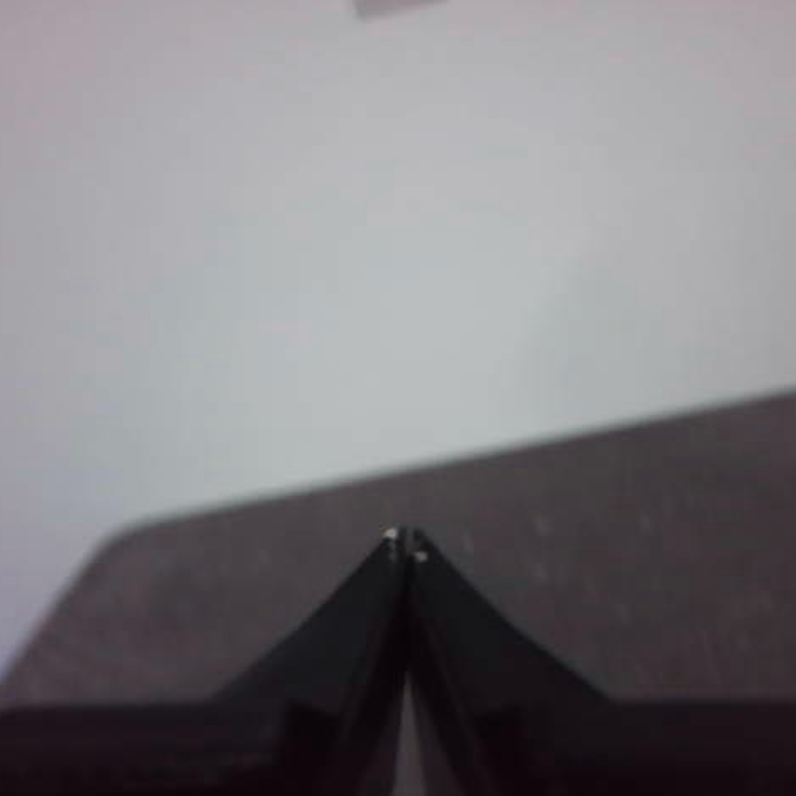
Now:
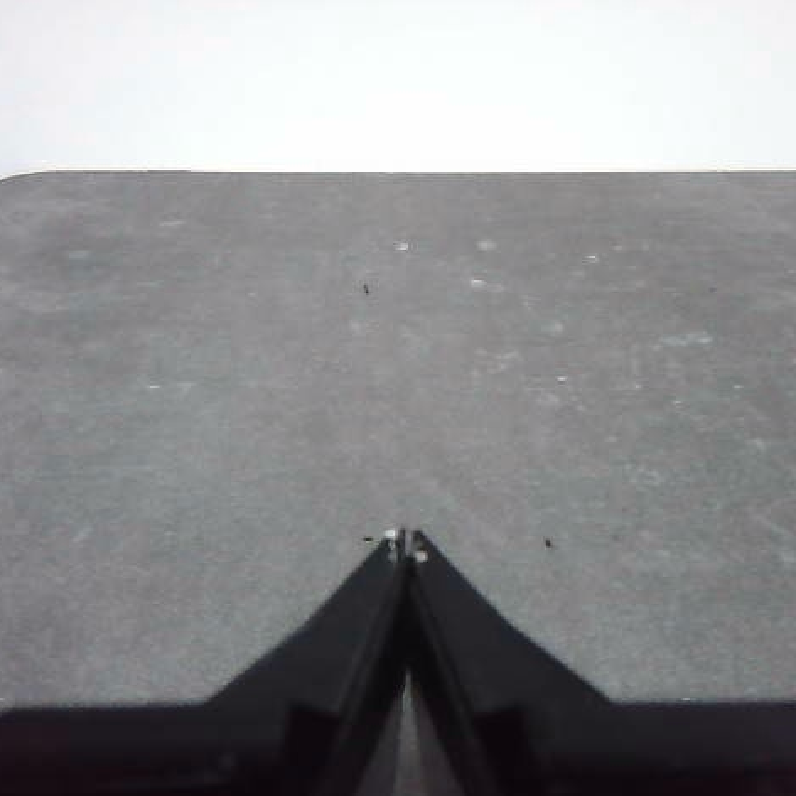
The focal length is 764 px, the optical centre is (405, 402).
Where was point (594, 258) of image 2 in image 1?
[645, 533]
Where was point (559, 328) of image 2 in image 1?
[627, 623]
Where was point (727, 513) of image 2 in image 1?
out of view
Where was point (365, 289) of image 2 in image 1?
hidden
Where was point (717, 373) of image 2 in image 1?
[787, 653]
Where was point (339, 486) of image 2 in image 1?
out of view
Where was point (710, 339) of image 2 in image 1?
[773, 612]
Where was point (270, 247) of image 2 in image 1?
hidden
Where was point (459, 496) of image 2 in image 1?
out of view
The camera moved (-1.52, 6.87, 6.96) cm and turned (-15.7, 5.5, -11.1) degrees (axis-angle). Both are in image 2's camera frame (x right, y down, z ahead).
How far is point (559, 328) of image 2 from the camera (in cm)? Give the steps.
Same point in image 1: (627, 623)
Lens distortion: small
Corrected for the turn = (627, 623) rotated by (15.7, -5.5, 11.1) degrees = (518, 435)
Shift in y = 435 - 328 = 107 px
Pixels from centre = 435 - 402 = 33 px
Depth = (focal length * move down - pixels from centre * move ahead) / shift = (764 * 6.87 - 33 * 6.96) / 107 = (5248.68 - 229.68) / 107 = 5019 / 107 = 46.9 cm
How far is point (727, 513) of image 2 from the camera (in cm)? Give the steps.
Same point in image 1: out of view, so can't triangulate
Depth by eye ≈ 32.5 cm
